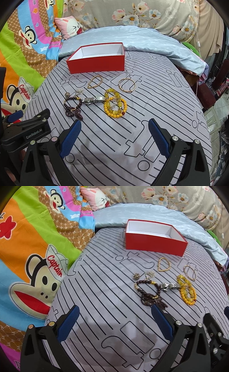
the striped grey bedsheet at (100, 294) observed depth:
20.4 cm
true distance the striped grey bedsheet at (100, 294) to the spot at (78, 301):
5.7 cm
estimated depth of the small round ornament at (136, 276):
21.4 cm
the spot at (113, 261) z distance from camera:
26.5 cm
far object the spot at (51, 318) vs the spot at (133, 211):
the spot at (133, 211)
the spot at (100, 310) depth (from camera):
18.2 cm
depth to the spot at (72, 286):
22.2 cm
